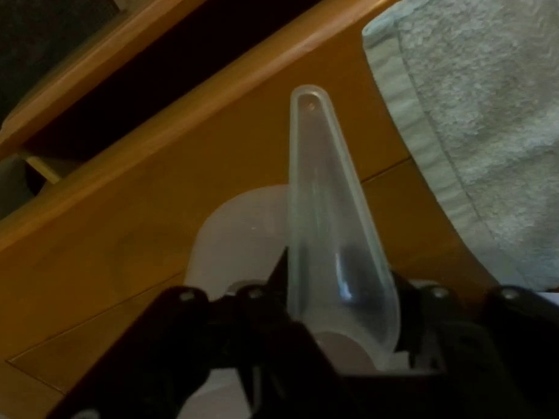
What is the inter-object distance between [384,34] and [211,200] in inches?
4.89

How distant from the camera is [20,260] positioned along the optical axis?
11.13 inches

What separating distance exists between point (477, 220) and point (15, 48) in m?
1.107

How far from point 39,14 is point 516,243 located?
106.5 centimetres

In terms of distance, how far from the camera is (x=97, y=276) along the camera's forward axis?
0.293 metres

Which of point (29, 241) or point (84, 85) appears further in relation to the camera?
point (84, 85)

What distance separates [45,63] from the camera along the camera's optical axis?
1022 mm

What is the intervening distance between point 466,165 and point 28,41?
1080 mm

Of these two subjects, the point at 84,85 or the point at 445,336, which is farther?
the point at 84,85

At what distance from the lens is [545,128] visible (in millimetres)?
234

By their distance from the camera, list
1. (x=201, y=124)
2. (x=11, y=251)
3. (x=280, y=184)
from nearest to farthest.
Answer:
1. (x=201, y=124)
2. (x=280, y=184)
3. (x=11, y=251)

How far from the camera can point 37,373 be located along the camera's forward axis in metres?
0.364

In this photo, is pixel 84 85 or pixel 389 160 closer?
pixel 389 160

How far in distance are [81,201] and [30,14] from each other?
0.942 meters

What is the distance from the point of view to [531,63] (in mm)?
212

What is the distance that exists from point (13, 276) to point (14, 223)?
0.043m

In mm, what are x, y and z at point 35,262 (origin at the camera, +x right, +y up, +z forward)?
(-162, -35, 284)

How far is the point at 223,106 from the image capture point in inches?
8.75

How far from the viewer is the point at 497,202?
10.47 inches

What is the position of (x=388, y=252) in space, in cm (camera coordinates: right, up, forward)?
(6.9, -2.8, 29.3)

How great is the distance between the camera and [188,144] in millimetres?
234

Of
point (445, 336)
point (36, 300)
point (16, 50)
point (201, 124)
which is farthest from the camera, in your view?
point (16, 50)

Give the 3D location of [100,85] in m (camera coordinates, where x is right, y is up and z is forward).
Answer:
(-0.147, 0.102, 0.357)
